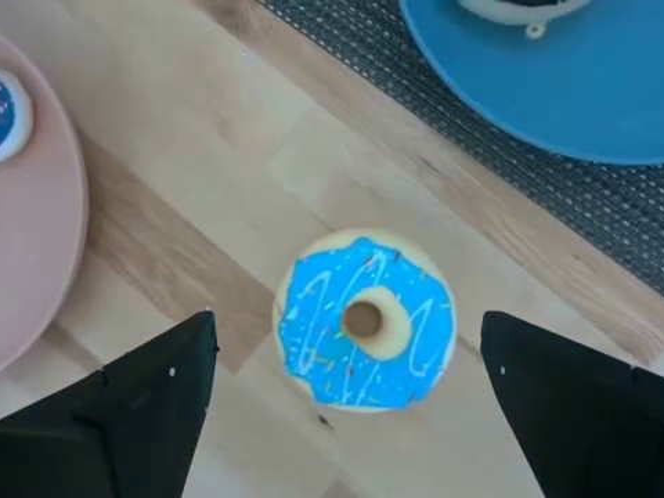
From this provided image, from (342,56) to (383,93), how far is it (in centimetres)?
2.7

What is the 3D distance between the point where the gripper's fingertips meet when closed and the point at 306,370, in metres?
0.09

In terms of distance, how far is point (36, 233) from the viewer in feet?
0.73

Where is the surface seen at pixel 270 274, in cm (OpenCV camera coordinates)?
(-3.1, 1.3, 22.5)

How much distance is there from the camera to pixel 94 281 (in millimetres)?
231

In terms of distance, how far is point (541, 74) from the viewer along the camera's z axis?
0.675 feet

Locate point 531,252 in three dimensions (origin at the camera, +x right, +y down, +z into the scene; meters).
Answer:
(0.094, 0.002, 0.217)

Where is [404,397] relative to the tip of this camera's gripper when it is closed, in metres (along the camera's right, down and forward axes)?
(0.027, 0.045, 0.085)

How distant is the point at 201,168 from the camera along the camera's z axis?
0.741ft

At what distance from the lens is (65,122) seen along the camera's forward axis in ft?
0.67

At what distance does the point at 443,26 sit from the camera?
0.20m

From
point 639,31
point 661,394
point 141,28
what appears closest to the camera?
point 661,394

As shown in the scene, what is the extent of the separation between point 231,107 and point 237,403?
151mm

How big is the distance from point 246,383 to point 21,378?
0.417ft

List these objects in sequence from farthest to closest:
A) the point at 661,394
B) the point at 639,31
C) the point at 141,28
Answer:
1. the point at 141,28
2. the point at 639,31
3. the point at 661,394

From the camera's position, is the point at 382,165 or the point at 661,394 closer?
the point at 661,394

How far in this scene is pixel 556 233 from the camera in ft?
0.71

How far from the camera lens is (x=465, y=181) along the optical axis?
0.715 feet

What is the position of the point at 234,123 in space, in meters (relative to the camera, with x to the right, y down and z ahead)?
(-0.049, -0.063, 0.224)

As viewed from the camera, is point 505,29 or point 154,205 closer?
point 505,29

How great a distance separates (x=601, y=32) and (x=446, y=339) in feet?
0.50

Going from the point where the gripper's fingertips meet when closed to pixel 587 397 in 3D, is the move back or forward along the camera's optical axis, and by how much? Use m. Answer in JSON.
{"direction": "back", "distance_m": 0.035}

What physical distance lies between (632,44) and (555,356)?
189mm

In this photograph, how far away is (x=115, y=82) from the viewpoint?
22.8 centimetres

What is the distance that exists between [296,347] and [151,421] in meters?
0.13

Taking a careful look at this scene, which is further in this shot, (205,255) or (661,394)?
(205,255)

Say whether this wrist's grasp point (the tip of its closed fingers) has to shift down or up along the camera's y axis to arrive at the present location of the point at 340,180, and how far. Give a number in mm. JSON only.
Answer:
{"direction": "up", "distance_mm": 53}
